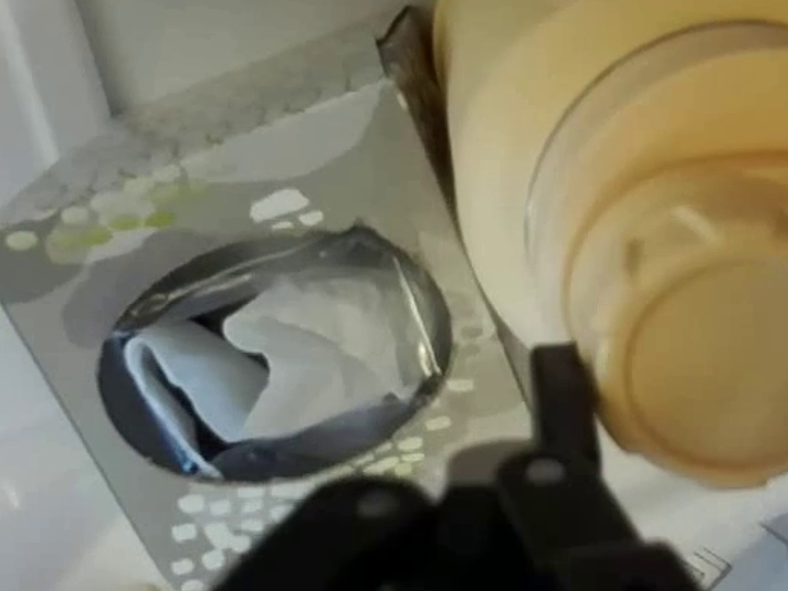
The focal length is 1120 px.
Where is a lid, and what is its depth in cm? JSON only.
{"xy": [718, 301], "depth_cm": 14.5}
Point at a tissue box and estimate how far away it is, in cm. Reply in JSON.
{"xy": [271, 167], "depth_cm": 26.5}
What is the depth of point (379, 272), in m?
0.27
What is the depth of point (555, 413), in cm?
14.4
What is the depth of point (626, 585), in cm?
9.8
